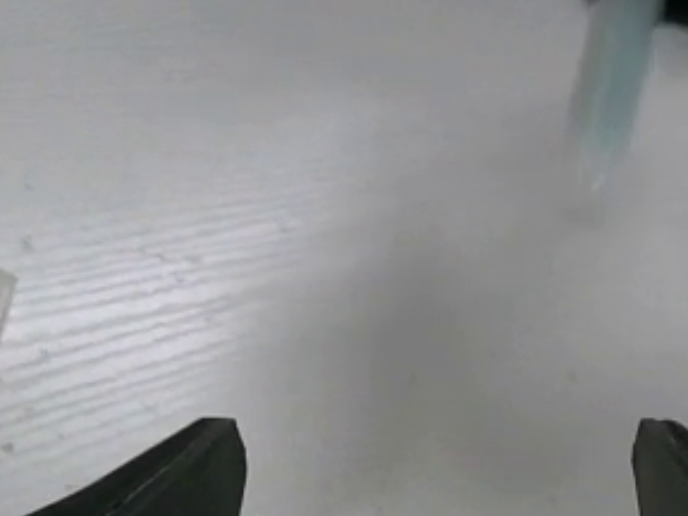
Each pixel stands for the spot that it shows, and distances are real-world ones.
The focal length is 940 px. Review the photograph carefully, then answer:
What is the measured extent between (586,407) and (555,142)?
118 mm

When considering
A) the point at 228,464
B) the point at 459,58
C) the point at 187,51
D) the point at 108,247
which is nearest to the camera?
the point at 228,464

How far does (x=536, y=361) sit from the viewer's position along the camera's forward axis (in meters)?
0.34

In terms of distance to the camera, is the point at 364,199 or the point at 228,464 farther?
the point at 364,199

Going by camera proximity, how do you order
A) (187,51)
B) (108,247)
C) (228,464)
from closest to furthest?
(228,464) → (108,247) → (187,51)

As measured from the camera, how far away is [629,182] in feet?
1.33

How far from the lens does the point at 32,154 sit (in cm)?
30.5

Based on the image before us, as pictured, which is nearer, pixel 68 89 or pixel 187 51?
pixel 68 89

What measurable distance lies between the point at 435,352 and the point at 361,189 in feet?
0.22

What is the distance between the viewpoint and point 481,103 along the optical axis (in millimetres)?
388

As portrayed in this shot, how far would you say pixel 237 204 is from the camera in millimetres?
325

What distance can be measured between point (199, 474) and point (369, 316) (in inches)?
7.84

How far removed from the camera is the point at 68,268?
29.4cm

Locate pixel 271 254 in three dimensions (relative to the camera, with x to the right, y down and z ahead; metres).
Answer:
(-0.024, -0.001, 0.322)

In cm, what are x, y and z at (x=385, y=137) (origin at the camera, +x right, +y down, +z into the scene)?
(1.7, -4.5, 36.1)

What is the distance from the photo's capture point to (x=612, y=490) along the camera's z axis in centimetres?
33.3

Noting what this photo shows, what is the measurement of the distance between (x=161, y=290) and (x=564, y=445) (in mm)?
153

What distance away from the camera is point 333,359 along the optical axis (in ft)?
1.03

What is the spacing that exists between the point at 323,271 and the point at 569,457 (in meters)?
0.11

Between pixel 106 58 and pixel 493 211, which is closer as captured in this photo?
pixel 106 58

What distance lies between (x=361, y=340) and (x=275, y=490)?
0.200 ft

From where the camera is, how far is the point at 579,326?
0.36 m

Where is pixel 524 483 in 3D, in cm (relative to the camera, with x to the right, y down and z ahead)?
(6.3, 8.0, 32.1)
